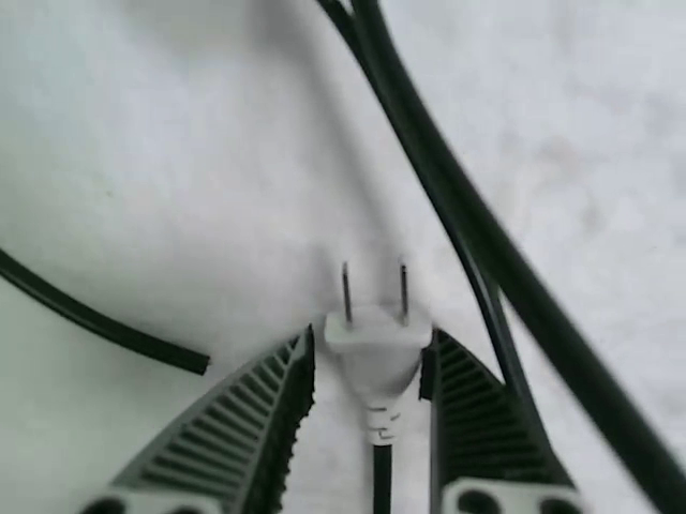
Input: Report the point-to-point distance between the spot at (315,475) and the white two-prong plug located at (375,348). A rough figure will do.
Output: around 0.05 meters
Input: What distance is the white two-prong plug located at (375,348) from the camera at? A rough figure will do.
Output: around 0.12 meters
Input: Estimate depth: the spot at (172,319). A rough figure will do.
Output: around 0.13 meters
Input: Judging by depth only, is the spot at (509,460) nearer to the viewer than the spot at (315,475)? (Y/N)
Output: Y
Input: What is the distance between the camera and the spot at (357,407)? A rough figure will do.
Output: around 0.14 meters
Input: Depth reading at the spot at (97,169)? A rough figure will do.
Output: around 0.11 meters
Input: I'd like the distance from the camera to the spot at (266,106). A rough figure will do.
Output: around 0.11 meters
